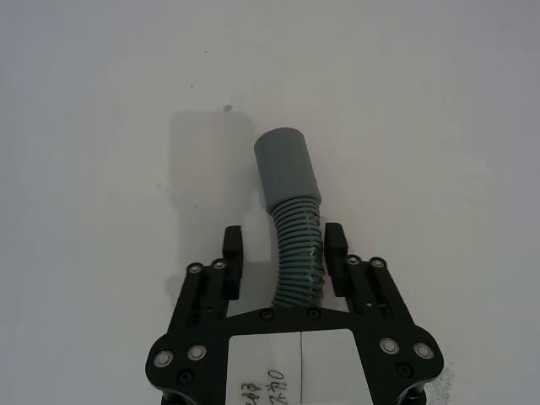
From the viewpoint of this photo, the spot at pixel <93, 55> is 0.191 m away.
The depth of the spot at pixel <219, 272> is 0.146 m.
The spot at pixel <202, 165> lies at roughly 0.171 m from the camera.
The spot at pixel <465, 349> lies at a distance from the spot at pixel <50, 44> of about 0.272 m.
